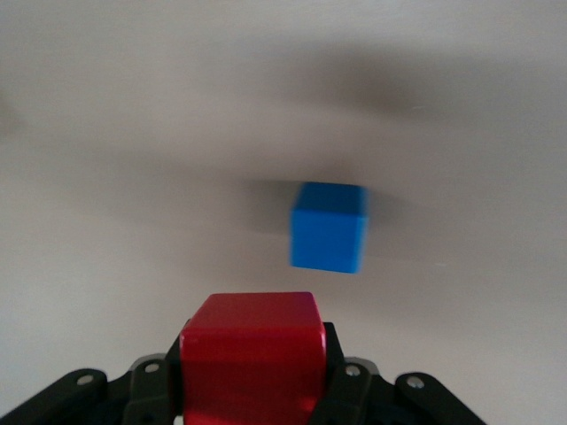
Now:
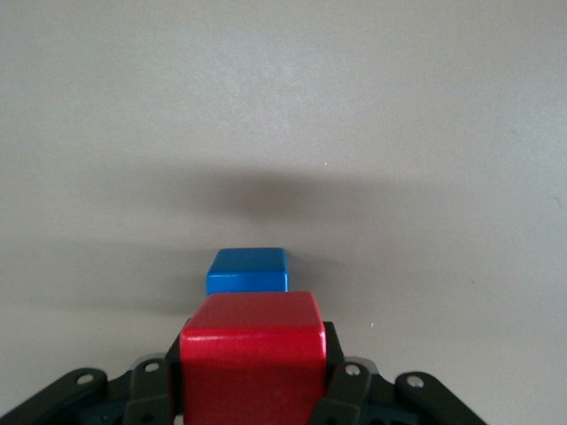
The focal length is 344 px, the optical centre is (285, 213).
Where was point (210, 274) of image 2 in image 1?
[295, 210]
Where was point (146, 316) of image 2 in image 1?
[239, 232]
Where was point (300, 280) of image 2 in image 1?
[381, 222]
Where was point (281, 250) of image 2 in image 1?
[364, 189]
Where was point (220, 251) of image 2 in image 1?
[305, 184]
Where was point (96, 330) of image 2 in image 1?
[199, 238]
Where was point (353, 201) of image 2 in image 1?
[445, 147]
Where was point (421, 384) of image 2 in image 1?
on the gripper
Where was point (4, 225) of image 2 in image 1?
[127, 146]
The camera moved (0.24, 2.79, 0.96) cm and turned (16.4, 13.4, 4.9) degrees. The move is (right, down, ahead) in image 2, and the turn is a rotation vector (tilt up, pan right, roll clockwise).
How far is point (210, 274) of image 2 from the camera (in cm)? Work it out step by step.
In image 1: (295, 210)
Lens distortion: small
Without the rotation = (295, 210) rotated by (-16.4, -13.4, -4.9) degrees = (216, 315)
Parallax in y = 315 - 274 = 41 px
Pixels from centre = 315 - 213 = 102 px
Depth = (focal length * move down - pixels from centre * move ahead) / parallax = (344 * 2.79 - 102 * 0.96) / 41 = (959.76 - 97.92) / 41 = 861.84 / 41 = 21.0 cm
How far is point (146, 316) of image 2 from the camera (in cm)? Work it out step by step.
In image 1: (239, 232)
Lens distortion: small
Without the rotation = (239, 232) rotated by (-16.4, -13.4, -4.9) degrees = (153, 349)
Parallax in y = 349 - 316 = 33 px
Pixels from centre = 349 - 213 = 136 px
Depth = (focal length * move down - pixels from centre * move ahead) / parallax = (344 * 2.79 - 136 * 0.96) / 33 = (959.76 - 130.56) / 33 = 829.2 / 33 = 25.1 cm
